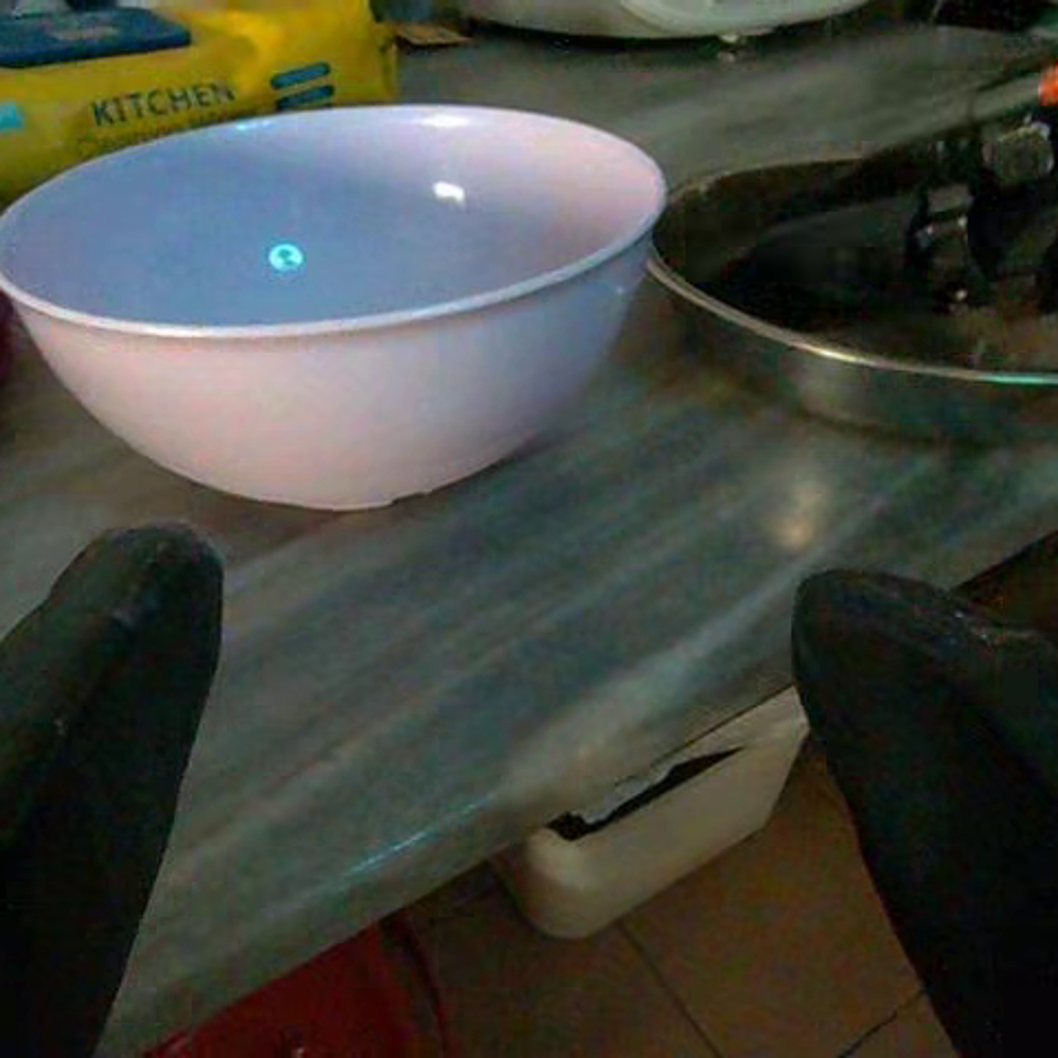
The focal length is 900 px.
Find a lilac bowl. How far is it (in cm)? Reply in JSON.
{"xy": [318, 287], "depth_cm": 24.5}
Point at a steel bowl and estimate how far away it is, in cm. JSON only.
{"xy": [878, 389], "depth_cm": 21.0}
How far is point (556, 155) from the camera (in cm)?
22.5
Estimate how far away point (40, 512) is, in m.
0.217
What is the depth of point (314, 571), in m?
0.193
